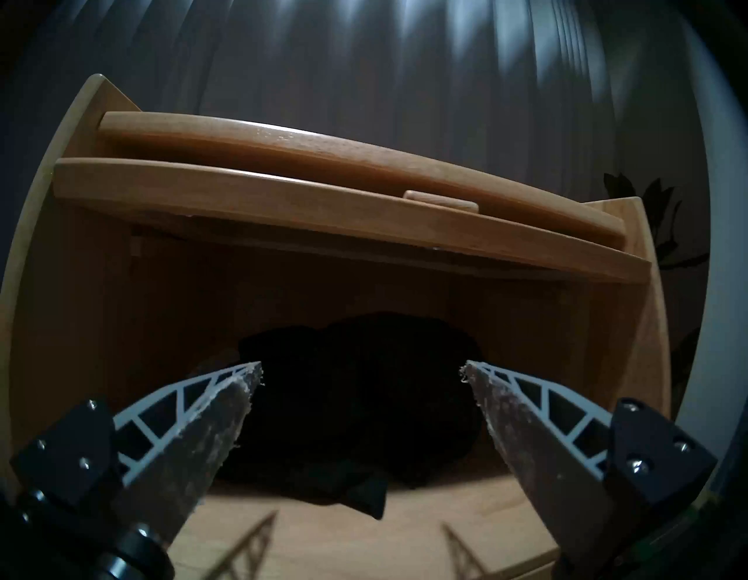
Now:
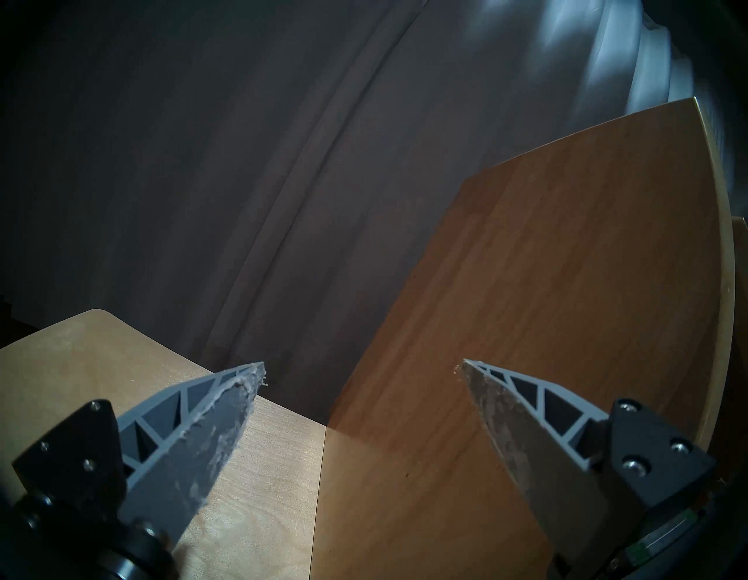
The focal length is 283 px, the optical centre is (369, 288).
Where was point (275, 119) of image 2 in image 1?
hidden
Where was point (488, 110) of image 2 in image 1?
[311, 105]
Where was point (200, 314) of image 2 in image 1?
hidden
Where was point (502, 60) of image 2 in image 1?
[308, 54]
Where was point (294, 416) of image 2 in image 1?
hidden
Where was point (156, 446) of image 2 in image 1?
on the gripper
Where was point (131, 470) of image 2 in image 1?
on the gripper
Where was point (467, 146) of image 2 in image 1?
hidden
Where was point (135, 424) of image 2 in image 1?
on the gripper
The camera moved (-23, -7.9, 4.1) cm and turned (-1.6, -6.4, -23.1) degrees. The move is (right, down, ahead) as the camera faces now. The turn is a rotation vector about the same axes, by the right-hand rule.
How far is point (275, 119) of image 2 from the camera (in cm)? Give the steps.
Same point in image 1: hidden, so can't triangulate
Depth by eye ≈ 82.1 cm
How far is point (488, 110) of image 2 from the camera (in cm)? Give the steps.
Same point in image 1: (311, 105)
Lens distortion: too large to triangulate
Depth by eye ≈ 89.1 cm
